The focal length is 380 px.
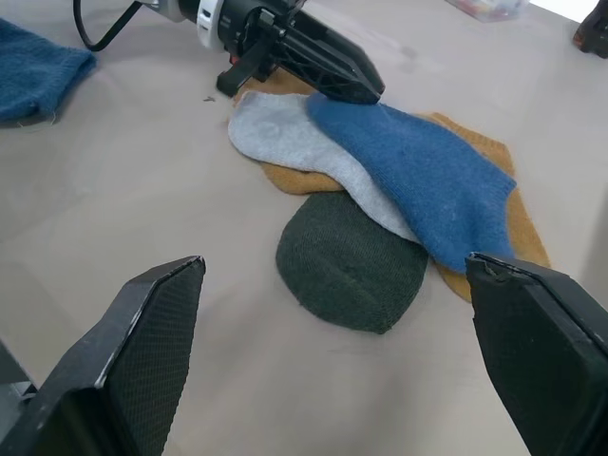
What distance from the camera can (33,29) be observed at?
0.306m

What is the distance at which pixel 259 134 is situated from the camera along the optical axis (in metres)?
0.260

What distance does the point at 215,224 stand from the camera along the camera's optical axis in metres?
0.209

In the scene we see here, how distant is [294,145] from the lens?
0.253 m

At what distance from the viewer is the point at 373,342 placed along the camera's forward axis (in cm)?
17.6

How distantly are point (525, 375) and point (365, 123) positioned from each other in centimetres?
20.1

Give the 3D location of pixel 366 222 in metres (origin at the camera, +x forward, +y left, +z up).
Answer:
(0.221, -0.040, 0.003)

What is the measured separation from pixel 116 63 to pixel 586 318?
342 mm

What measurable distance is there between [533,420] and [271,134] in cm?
22.5

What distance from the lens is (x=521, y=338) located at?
7.3 centimetres

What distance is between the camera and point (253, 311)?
17.8 cm

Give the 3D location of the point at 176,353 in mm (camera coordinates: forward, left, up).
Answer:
(80, 26, -27)

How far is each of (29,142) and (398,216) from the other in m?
0.232

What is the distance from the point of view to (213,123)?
0.268m

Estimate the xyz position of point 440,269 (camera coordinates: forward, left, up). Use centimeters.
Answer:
(20.9, -8.0, -2.3)

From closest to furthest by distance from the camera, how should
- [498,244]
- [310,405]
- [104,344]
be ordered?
[104,344] < [310,405] < [498,244]

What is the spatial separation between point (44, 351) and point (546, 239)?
286 millimetres

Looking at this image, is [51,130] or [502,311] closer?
[502,311]

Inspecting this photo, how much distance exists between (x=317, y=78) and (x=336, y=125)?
0.034m

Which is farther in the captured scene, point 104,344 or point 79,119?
point 79,119

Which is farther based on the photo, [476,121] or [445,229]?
[476,121]

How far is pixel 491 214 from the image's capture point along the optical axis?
22.0 cm

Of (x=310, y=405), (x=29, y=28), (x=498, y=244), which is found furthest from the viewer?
(x=29, y=28)
